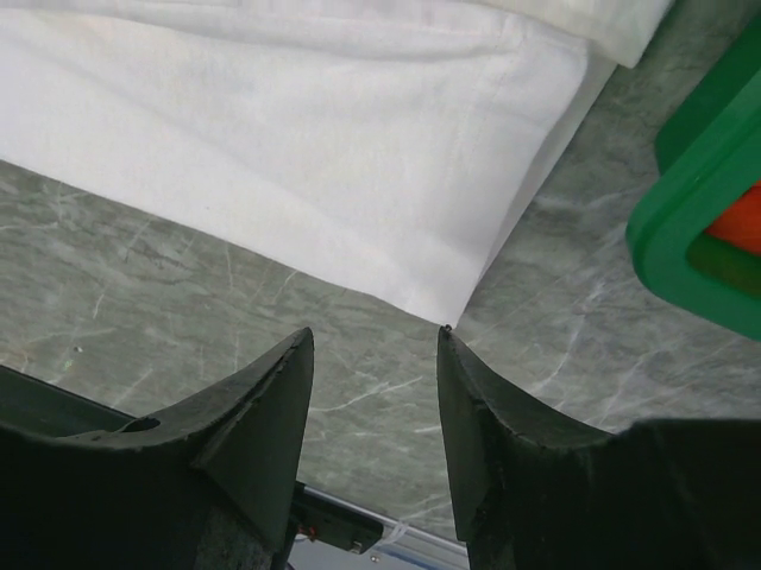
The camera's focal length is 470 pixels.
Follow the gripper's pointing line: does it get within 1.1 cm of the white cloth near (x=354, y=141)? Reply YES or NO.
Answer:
NO
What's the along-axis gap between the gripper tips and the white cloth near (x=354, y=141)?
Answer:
Approx. 7.3 cm.
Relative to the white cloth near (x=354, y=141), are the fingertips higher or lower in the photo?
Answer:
Lower.
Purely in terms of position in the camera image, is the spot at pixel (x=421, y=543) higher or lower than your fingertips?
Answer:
Lower.
